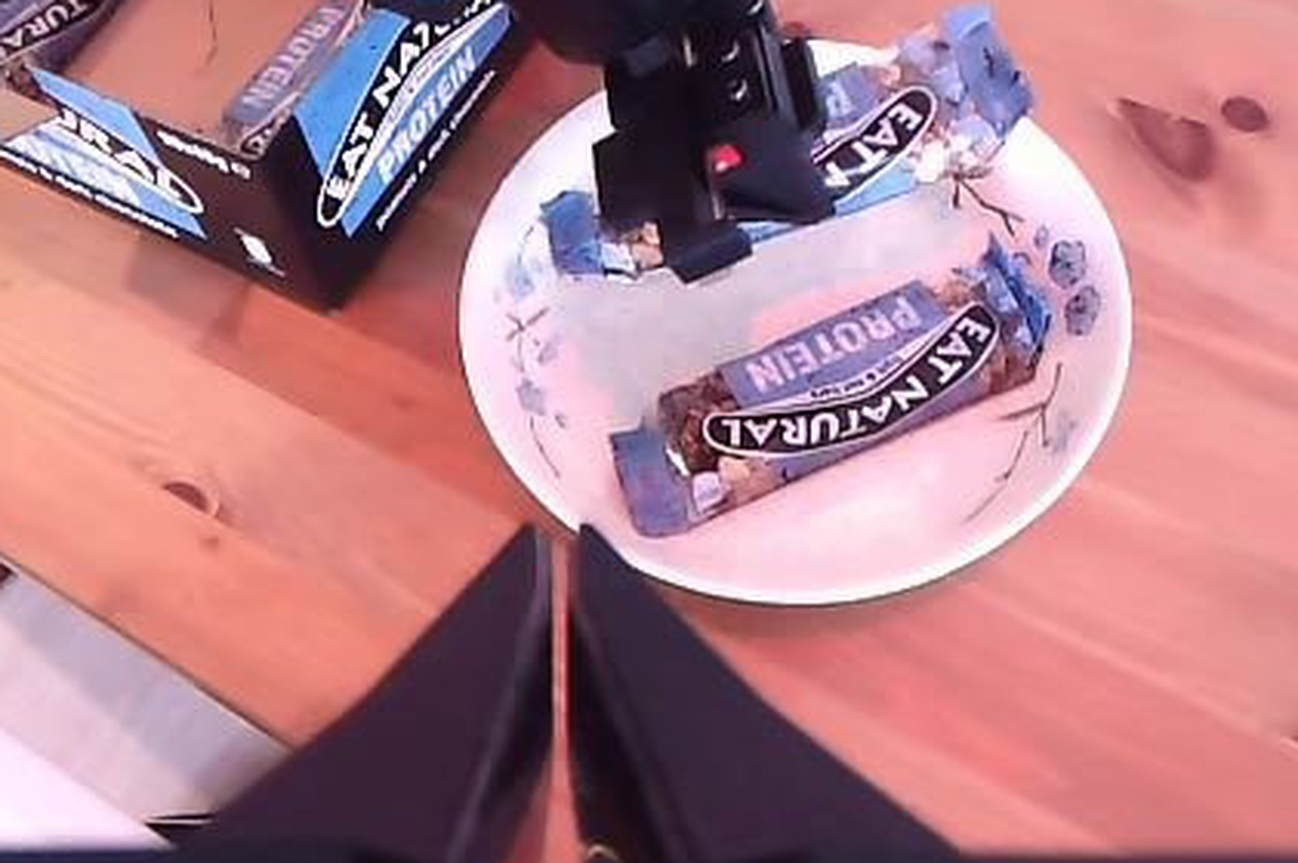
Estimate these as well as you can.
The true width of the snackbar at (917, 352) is 1.5 inches.
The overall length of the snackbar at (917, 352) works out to 5.2 inches.
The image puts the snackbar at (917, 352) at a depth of 15.8 inches.
